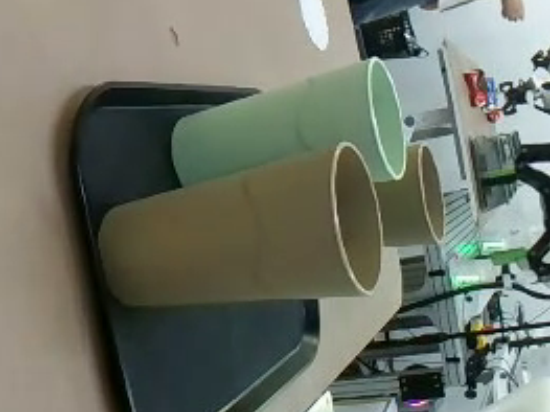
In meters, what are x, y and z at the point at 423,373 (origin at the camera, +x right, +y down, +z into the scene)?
(0.481, 0.534, 2.375)

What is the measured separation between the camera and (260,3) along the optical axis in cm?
79.1

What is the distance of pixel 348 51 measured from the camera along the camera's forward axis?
3.624 feet

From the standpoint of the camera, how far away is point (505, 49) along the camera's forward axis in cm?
290.2

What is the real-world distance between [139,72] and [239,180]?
16.4 centimetres

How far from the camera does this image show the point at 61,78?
1.471ft

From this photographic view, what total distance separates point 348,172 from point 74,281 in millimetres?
172

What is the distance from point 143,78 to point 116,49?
0.120ft

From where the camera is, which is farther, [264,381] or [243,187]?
[264,381]

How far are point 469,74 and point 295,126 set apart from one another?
1.881 m

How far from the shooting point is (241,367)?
1.982 ft

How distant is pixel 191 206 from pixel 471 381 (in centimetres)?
212.3

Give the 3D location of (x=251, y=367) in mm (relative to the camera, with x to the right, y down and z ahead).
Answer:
(-19, 133, 620)

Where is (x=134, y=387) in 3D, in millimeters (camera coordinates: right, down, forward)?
(-87, 114, 460)

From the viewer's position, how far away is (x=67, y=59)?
1.500 feet

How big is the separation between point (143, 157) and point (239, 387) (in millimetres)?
204

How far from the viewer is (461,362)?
7.790ft

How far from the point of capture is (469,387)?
2.352 m

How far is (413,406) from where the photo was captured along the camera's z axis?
240.0cm

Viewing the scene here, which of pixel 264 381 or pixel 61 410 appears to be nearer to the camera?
pixel 61 410
